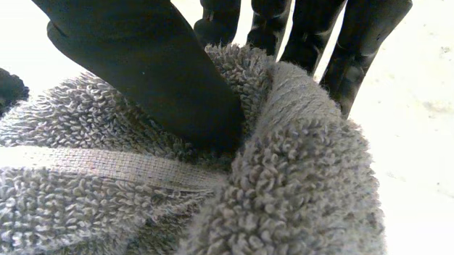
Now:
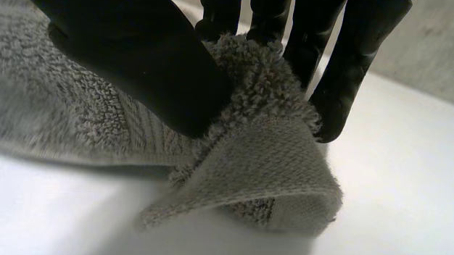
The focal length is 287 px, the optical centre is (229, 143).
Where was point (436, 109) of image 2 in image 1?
out of view
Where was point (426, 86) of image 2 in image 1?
out of view
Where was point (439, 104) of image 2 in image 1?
out of view
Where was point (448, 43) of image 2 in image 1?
out of view
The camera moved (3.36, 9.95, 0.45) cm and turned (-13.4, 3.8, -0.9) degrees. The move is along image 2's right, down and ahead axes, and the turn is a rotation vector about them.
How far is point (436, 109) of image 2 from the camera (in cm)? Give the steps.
In image 1: out of view, so can't triangulate
Depth by eye ≈ 54.1 cm
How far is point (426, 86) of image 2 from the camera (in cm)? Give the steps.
In image 1: out of view, so can't triangulate
Depth by eye ≈ 58.7 cm
